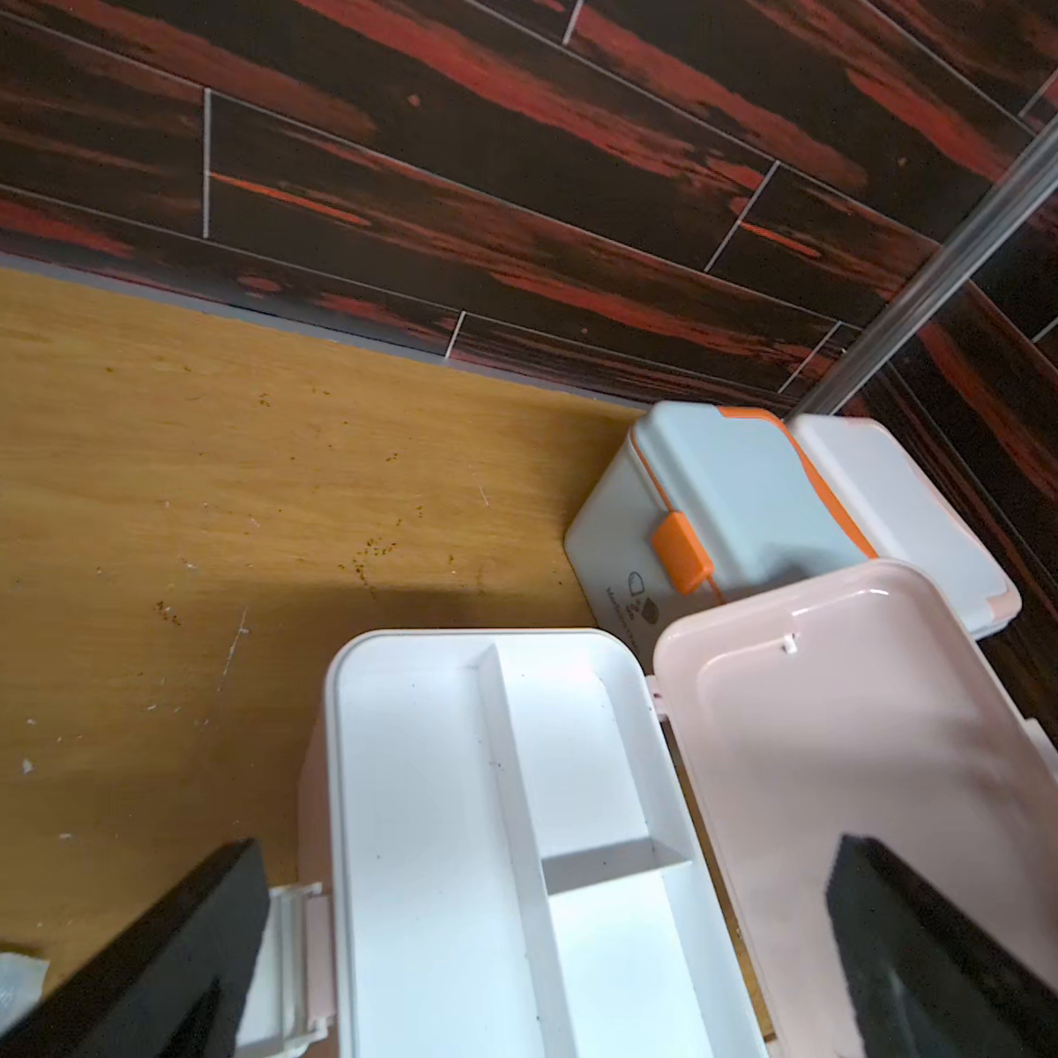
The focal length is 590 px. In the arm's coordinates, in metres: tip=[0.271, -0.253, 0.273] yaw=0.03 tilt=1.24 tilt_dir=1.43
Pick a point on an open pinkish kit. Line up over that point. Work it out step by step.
Open pinkish kit: at (431, 805)
Where the gripper would land: (347, 986)
Error right in the picture ≈ 0.026 m
Error up in the picture ≈ 0.060 m
Picture right, in the arm's axes = (cos(yaw), sin(yaw)) = (cos(0.03), sin(0.03)) = (1.000, 0.030)
Picture up, in the arm's axes = (-sin(yaw), cos(yaw)) = (-0.030, 1.000)
Move = error right × picture right + error up × picture up = 0.026 × (1.000, 0.030) + 0.060 × (-0.030, 1.000) = (0.024, 0.061) m
Goal = tip + move = (0.271, -0.253) + (0.024, 0.061) = (0.295, -0.192) m
Distance to move = √(0.024² + 0.061²) = 0.066 m
Lined up already (within 0.02 m)? 0.066 ≥ 0.02, so no
